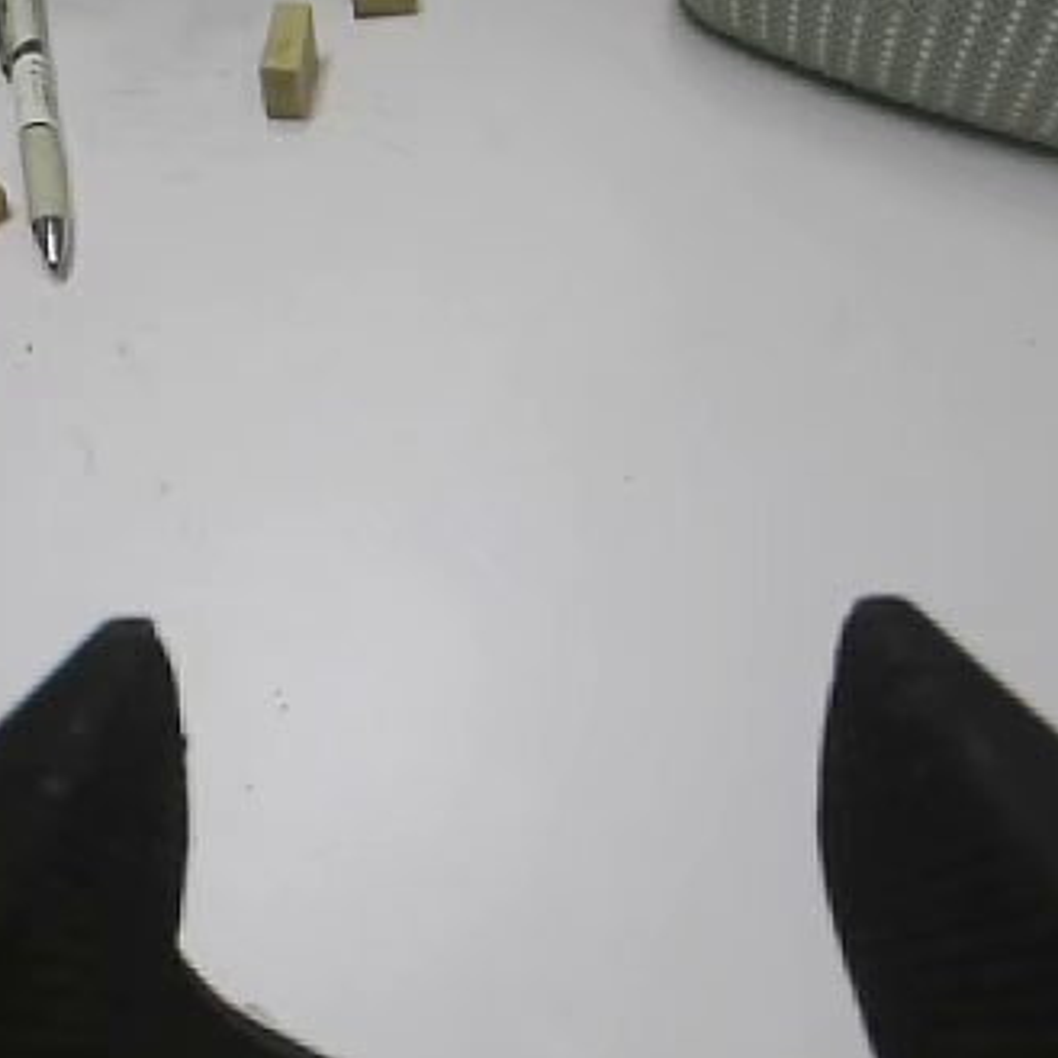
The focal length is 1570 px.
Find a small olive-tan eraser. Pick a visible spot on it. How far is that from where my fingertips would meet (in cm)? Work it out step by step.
Where the fingertips would meet: at (512, 720), depth ≈ 12.1 cm
Small olive-tan eraser: at (287, 65), depth ≈ 47.6 cm
Forward = object depth - fingertip depth = 47.6 - 12.1 = 35.5 cm
Right of the fingertips ≈ -7.1 cm
Down from the fingertips ≈ -12.3 cm
Total distance = √(forward² + right² + down²) = √(35.5² + (-7.1)² + (-12.3)²) = 38.2 cm
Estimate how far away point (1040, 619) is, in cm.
38.5
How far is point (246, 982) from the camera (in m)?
0.326
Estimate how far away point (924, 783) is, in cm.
9.8
